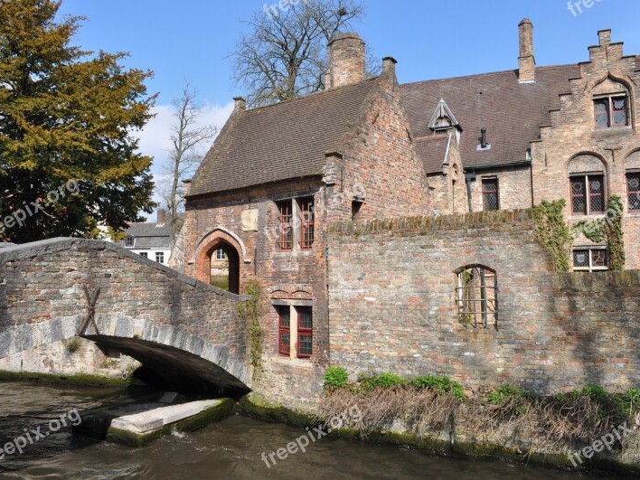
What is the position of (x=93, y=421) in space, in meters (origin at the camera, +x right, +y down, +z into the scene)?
(-5.93, 4.76, 13.80)

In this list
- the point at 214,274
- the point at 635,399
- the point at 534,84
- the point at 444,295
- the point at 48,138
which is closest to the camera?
the point at 635,399

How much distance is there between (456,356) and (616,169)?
12000mm

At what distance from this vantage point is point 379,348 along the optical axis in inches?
482

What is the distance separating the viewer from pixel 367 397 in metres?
12.0

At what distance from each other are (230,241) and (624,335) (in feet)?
34.2

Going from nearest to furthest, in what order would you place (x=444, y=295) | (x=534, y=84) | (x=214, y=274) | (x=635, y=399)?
(x=635, y=399) → (x=444, y=295) → (x=534, y=84) → (x=214, y=274)

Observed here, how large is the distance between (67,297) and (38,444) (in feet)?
19.4

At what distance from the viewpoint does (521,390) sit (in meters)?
10.5

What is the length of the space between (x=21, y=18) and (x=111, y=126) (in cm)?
398

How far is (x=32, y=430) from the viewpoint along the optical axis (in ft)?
46.7

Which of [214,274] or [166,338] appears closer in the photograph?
[166,338]

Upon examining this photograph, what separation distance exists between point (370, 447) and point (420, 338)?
275cm

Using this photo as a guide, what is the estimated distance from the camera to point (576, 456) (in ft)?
32.2

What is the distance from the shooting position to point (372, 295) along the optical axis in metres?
12.4

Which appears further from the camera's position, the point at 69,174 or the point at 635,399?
the point at 69,174

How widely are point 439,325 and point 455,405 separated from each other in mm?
1705

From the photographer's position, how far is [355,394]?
12175 millimetres

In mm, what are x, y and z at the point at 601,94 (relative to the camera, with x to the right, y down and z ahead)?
(10339, -5345, 18745)

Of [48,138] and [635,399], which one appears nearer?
[635,399]

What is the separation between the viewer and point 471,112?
24240 mm

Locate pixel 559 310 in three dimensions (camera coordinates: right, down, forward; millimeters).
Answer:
(4779, 1409, 10229)

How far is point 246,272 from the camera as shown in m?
15.1
